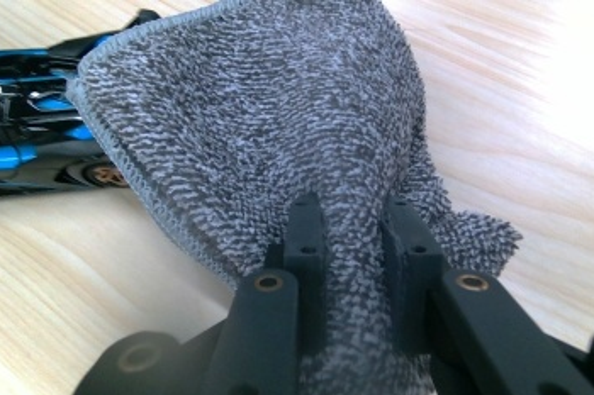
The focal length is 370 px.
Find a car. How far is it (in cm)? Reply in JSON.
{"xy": [29, 151], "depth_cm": 13.9}
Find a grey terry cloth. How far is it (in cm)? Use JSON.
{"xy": [248, 100], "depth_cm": 10.6}
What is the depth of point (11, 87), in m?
0.14
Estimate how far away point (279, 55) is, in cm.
11.5
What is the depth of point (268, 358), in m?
0.05
